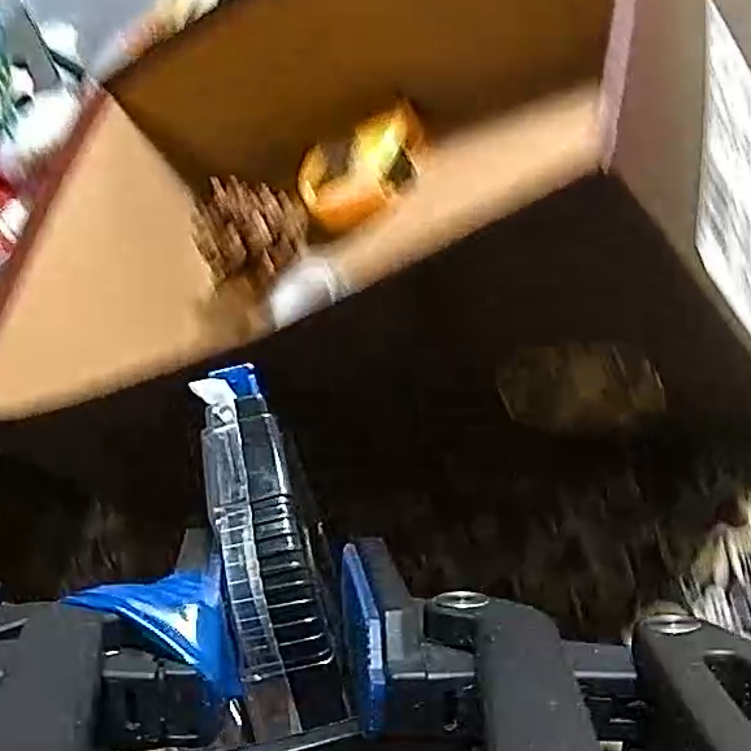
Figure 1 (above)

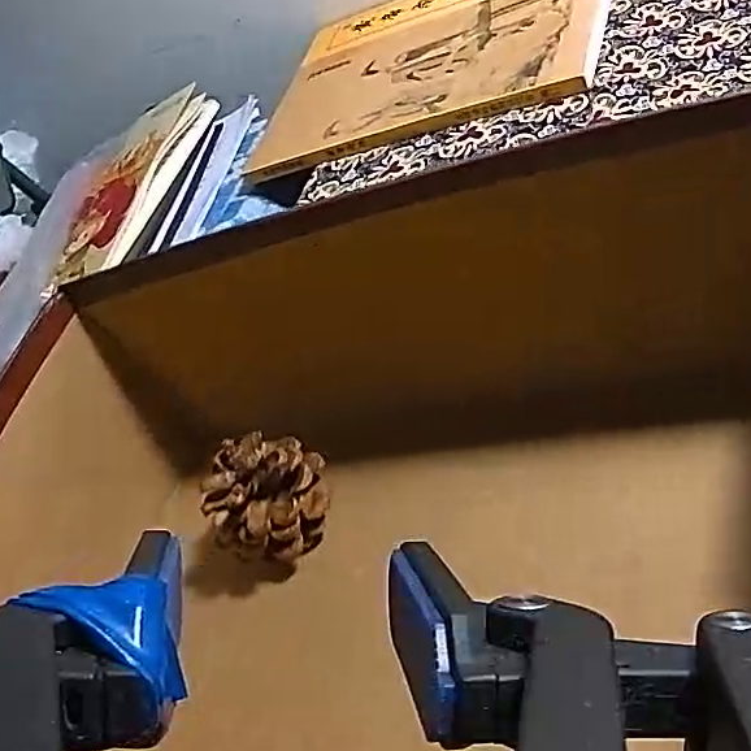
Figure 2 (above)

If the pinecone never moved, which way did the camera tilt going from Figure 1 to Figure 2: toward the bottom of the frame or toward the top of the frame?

toward the top of the frame

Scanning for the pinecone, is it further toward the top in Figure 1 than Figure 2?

yes

